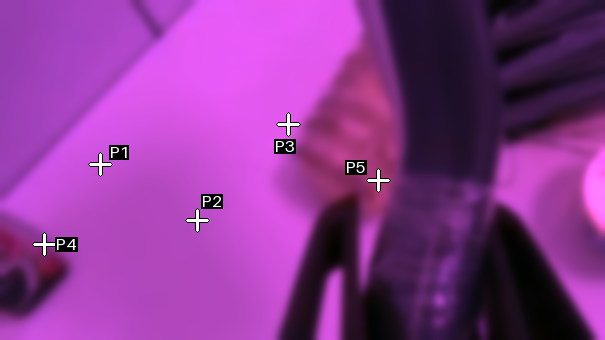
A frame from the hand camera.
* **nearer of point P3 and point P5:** Point P5
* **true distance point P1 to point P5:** 182 millimetres
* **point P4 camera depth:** 362 millimetres
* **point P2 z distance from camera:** 380 millimetres
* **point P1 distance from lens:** 411 millimetres
